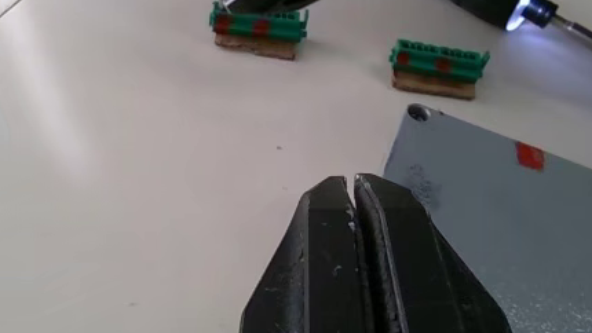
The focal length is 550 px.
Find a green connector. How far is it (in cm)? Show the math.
Position in the image: (413, 57)
Edges: (392, 54), (484, 69)
Size in pixels = √((484 - 392)² + (69 - 54)²) = 93 px
True size ≈ 4.8 cm
Depth = focal length × true size / size in pixels = 550 × 4.8 / 93 = 28.4 cm
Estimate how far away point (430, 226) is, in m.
0.075
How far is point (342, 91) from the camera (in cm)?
27.1
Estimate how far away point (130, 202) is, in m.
0.214
